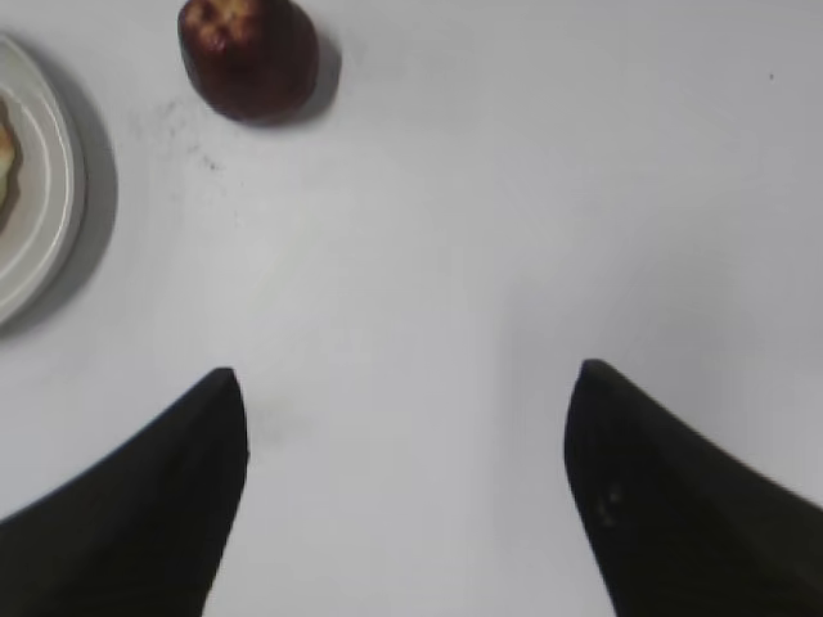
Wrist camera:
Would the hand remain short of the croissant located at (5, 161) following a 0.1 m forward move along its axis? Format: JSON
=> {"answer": true}
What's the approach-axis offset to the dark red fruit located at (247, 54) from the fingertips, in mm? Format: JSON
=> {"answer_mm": 220}
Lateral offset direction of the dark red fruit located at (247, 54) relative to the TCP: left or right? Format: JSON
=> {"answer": "left"}
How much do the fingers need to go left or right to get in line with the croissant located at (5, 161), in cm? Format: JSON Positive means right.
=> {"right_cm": -22}
